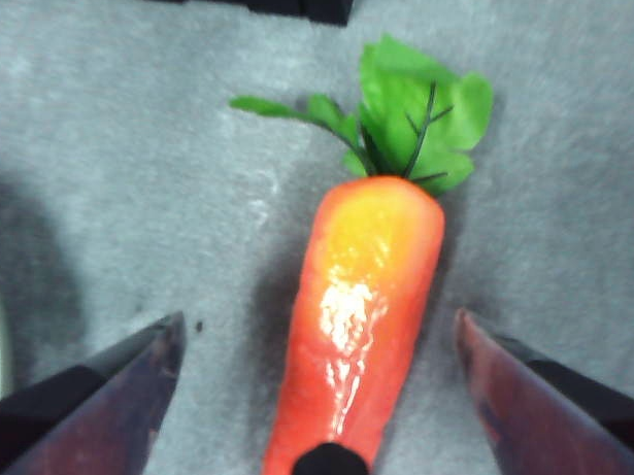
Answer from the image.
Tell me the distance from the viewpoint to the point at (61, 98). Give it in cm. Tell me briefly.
Its depth is about 20.1 cm.
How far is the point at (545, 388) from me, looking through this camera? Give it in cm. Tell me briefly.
It's about 9.2 cm away.
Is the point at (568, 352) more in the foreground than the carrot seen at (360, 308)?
no
